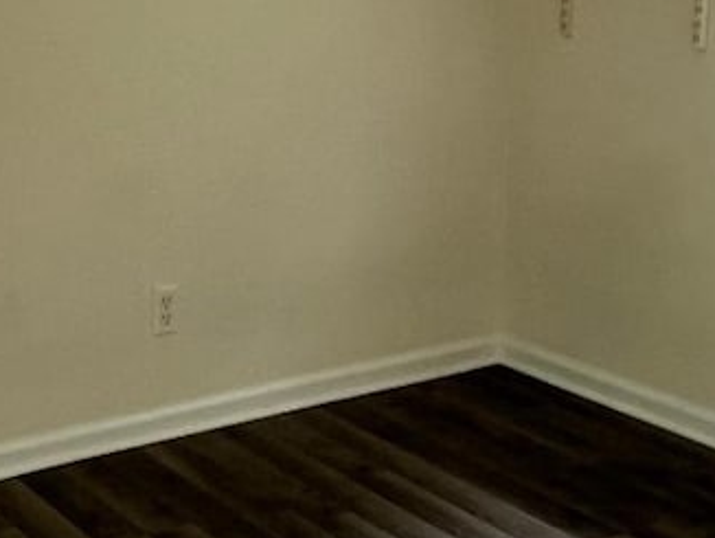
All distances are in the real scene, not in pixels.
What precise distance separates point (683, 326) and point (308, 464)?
1.01 metres

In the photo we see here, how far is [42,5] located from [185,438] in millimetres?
1129

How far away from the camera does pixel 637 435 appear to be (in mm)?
3739

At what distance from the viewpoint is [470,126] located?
13.2 feet

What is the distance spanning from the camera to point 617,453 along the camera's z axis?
363 centimetres

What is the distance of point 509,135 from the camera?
13.5ft

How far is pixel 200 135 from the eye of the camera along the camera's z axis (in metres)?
3.53

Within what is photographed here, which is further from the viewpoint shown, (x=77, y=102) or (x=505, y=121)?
(x=505, y=121)

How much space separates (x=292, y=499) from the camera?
3.31m

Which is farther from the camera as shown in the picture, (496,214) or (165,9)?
(496,214)

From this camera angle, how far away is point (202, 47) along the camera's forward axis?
137 inches

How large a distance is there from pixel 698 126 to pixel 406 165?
77cm

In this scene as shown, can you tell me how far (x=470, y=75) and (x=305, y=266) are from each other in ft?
2.32

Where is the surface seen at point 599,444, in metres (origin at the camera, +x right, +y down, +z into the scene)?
(0.60, 0.44, 3.68)

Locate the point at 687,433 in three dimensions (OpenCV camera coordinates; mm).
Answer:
(824, 411, 3727)

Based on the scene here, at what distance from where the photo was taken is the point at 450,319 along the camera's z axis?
4.14 m

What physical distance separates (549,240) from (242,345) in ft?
3.02

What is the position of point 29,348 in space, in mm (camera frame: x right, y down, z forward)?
(-761, 184, 3363)

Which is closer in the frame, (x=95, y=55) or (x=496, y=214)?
(x=95, y=55)

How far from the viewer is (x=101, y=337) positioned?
3.48 m

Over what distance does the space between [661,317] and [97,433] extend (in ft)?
4.75
